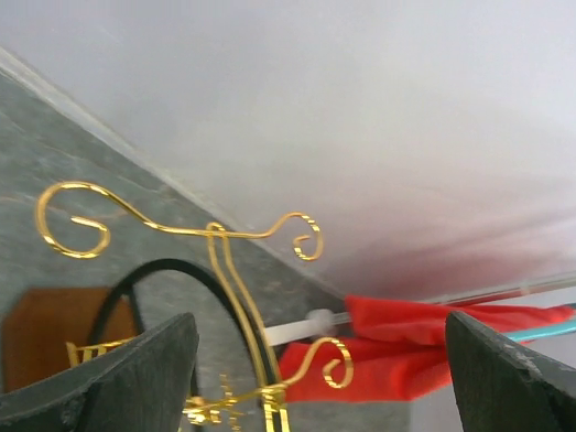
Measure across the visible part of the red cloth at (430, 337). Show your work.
Real size ≈ 11.2 cm
Edge pixels: (430, 304), (430, 390)
Apparent size = 390 - 304 = 86 px
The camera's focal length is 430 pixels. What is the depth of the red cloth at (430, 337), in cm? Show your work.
Depth = focal length × real size / apparent size = 430 × 11.2 / 86 = 56.0 cm
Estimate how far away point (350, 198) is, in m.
0.599
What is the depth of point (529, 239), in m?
0.633
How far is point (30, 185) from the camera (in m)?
0.469
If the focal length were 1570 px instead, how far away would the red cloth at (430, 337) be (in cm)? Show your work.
Depth = focal length × real size / apparent size = 1570 × 11.2 / 86 = 204.5 cm
